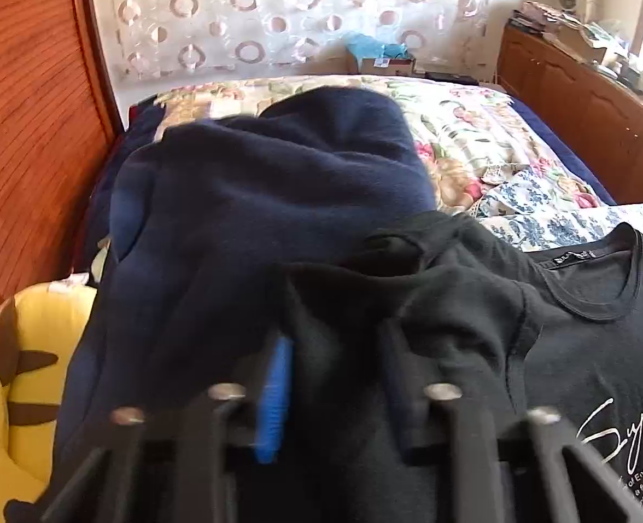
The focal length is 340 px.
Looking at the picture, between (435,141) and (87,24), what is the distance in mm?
1067

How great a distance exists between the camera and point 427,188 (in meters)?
0.149

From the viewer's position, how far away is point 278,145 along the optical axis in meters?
0.156

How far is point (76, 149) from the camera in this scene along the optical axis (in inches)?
26.06

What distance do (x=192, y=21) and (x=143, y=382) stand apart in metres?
1.868

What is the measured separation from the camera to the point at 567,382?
16.7 cm

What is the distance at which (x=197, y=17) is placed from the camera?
1.317m

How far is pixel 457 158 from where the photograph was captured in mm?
808

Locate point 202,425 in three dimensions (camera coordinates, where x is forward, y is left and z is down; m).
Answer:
(0.065, 0.026, 0.036)

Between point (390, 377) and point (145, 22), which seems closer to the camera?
point (390, 377)

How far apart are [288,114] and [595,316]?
0.277 m

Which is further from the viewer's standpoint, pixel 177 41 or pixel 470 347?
pixel 177 41

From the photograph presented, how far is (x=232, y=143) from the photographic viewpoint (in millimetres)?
162

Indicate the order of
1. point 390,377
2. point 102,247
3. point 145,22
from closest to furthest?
point 390,377 < point 102,247 < point 145,22

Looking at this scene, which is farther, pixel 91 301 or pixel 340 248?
pixel 91 301

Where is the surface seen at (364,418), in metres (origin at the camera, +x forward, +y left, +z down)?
(0.096, -0.013, 0.049)

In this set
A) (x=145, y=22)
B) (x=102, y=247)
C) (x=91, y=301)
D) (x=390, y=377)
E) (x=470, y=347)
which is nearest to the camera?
(x=390, y=377)

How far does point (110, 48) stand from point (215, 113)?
1.211m

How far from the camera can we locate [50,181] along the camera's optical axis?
55.9 cm

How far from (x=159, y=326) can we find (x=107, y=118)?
1.010 metres

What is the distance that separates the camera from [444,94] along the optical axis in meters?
1.082

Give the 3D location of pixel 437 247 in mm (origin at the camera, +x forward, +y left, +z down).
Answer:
(126, -45, -5)
